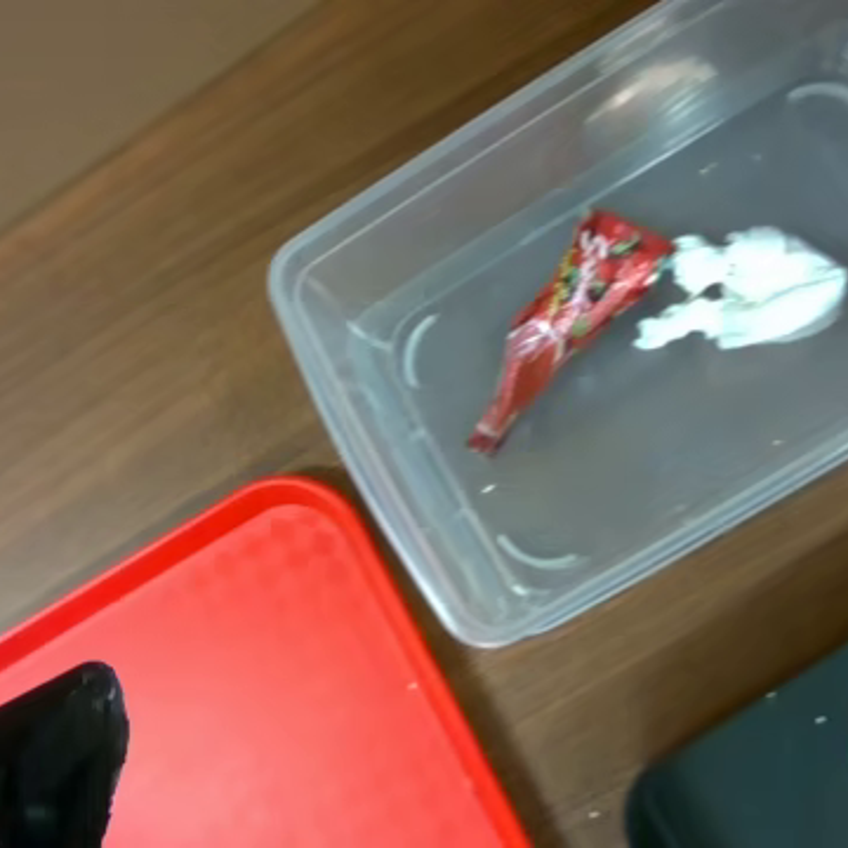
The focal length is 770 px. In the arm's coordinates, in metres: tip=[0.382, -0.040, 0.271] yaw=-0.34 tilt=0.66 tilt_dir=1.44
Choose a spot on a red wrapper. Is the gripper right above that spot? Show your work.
Red wrapper: pixel (615, 257)
Going straight down, the gripper lands at: (585, 618)
Gap right in the picture ≈ 0.019 m
Gap up in the picture ≈ 0.171 m
Picture right, in the arm's axes = (cos(yaw), sin(yaw)) = (cos(-0.34), sin(-0.34)) = (0.943, -0.333)
Picture up, in the arm's axes = (-sin(yaw), cos(yaw)) = (0.333, 0.943)
Move = gap right × picture right + gap up × picture up = 0.019 × (0.943, -0.333) + 0.171 × (0.333, 0.943) = (0.075, 0.155) m
New position = tip + move = (0.382, -0.040) + (0.075, 0.155) = (0.457, 0.115) m
Distance to move = √(0.075² + 0.155²) = 0.172 m
Lined up (within 0.02 m)? 0.172 ≥ 0.02, so no
